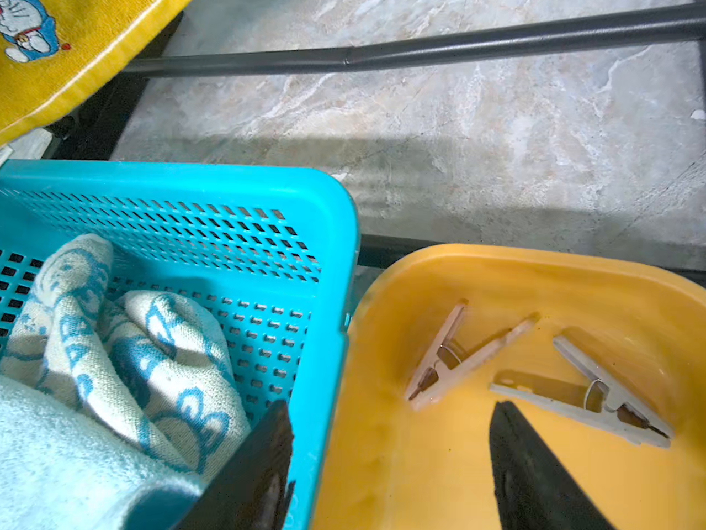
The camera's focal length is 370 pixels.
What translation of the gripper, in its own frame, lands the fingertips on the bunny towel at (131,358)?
Using the gripper's own axes, the move from the fingertips to the bunny towel at (131,358) is 165 mm to the left, 97 mm down and 110 mm forward.
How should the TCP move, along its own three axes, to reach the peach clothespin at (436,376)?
You'd move 28 mm to the right, 83 mm down and 86 mm forward.
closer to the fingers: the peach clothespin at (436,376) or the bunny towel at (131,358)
Closest is the peach clothespin.
